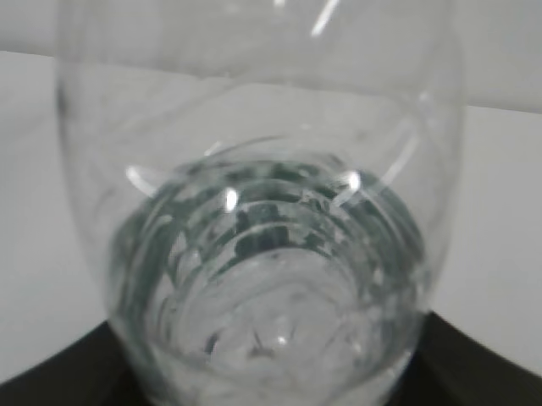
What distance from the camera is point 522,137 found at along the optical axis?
16.16 inches

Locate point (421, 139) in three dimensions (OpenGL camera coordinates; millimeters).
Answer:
(141, 45, -397)

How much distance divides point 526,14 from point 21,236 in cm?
47.6

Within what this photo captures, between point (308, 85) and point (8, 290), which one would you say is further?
point (308, 85)

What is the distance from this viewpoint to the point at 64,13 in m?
0.517

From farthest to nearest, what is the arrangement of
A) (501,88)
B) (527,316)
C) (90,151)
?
(501,88) > (90,151) > (527,316)

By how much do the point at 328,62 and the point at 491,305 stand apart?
31.5cm

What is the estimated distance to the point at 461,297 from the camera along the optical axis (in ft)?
0.840

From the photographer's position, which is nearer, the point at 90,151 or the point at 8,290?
the point at 8,290

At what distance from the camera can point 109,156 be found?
14.24 inches

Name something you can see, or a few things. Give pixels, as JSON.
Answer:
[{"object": "water", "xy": [271, 255]}]

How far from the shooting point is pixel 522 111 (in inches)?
18.22

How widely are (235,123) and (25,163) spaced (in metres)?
0.188

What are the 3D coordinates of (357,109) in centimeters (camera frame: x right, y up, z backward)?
(8.9, 8.2, -43.6)

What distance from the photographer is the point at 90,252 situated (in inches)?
11.05

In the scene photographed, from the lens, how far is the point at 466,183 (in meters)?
0.349

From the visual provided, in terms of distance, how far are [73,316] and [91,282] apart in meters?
0.025

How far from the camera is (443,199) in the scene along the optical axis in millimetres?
332
